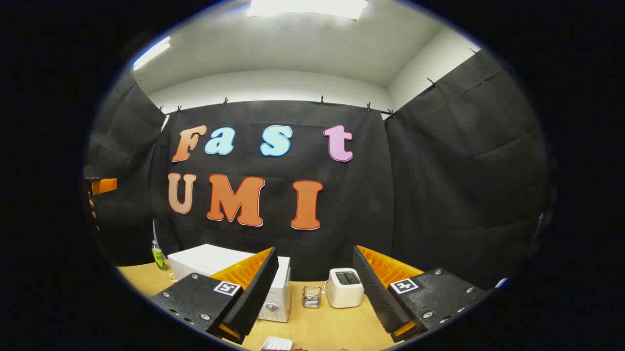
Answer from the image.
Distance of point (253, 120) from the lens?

about 84.7cm

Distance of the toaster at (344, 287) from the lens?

about 39.4cm

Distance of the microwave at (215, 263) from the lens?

about 36.2cm

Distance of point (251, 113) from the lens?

about 85.7cm

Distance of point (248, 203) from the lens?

about 71.8cm

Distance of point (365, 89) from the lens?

about 169.9cm

